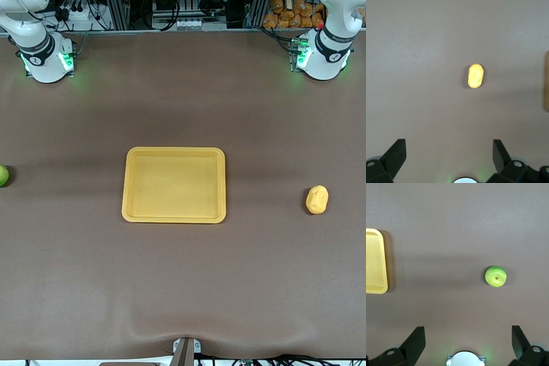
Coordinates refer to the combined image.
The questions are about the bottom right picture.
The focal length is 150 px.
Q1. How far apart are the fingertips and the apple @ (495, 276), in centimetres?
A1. Measured at the fingertips, my distance to the apple @ (495, 276) is 40.2 centimetres.

